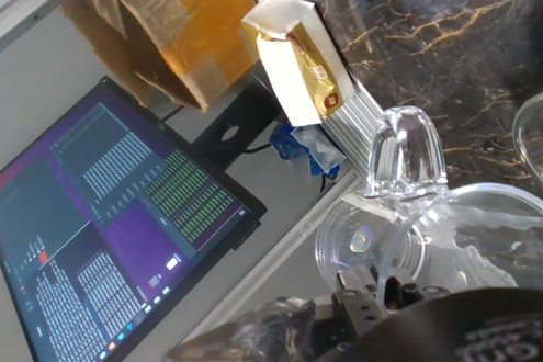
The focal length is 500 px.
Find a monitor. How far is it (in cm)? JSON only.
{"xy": [116, 214], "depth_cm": 69.6}
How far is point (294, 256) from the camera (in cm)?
80.5
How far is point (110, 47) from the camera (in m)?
0.600
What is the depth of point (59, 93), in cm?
93.5
